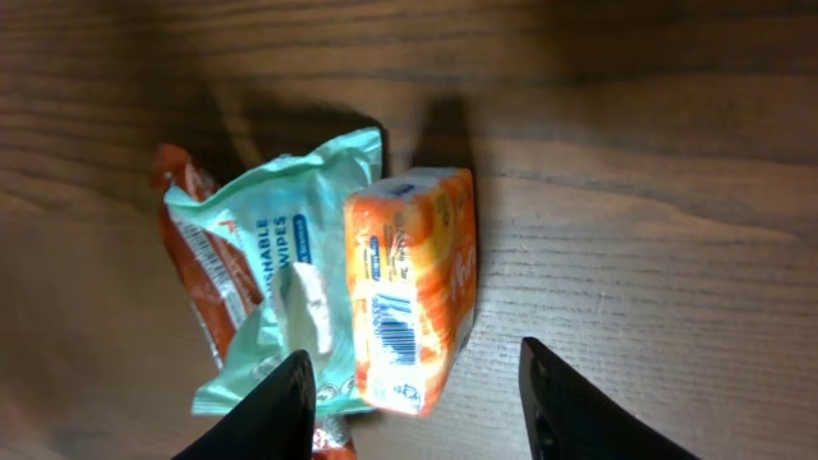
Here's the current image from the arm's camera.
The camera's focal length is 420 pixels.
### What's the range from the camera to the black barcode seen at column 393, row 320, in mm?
122 millimetres

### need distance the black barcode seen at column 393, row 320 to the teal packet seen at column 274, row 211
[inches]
2.3 inches

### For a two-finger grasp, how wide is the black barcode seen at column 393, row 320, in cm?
1.2 centimetres

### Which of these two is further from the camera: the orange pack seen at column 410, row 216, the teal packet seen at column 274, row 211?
the teal packet

